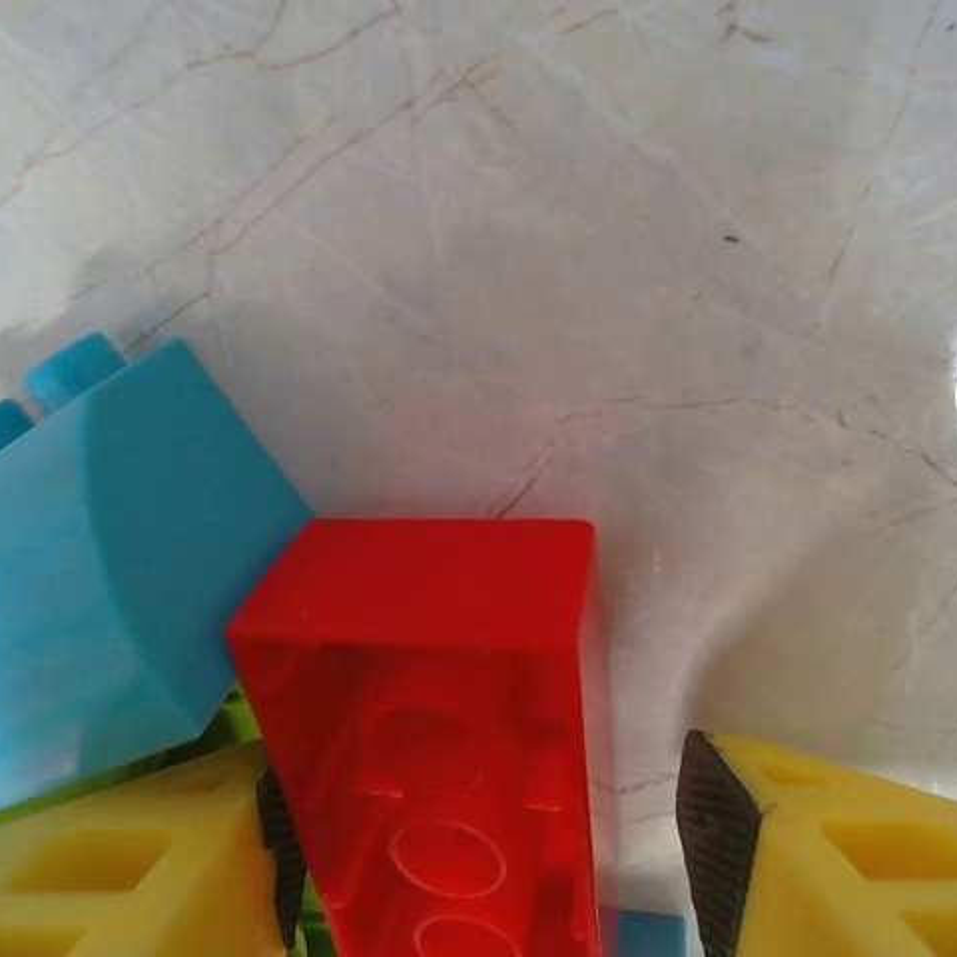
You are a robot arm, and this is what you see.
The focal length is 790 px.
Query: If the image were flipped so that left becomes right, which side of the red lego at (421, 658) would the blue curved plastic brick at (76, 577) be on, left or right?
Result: right
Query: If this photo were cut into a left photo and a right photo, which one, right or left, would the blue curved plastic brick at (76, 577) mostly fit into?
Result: left
